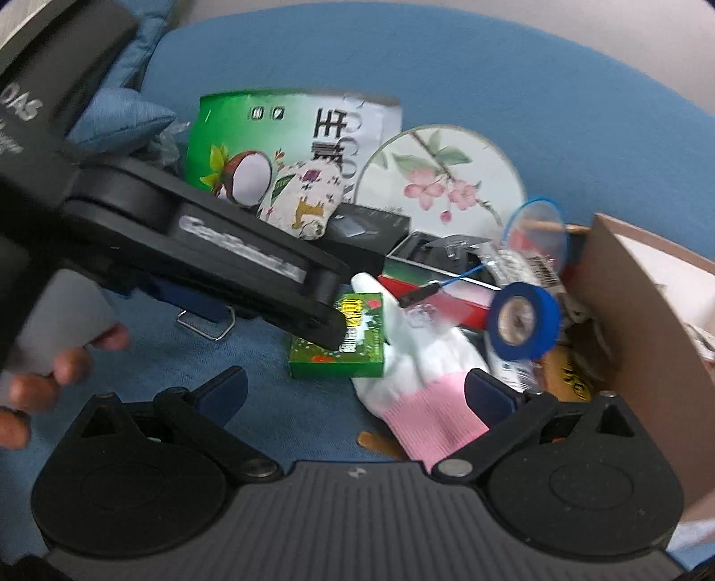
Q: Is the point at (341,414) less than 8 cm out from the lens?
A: No
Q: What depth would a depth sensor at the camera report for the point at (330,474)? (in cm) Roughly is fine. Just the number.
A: 6
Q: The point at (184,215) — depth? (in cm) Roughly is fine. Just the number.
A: 7
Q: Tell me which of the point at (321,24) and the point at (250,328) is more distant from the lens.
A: point at (321,24)
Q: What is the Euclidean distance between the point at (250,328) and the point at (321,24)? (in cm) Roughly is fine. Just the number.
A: 40
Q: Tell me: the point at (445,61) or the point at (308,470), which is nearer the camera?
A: point at (308,470)
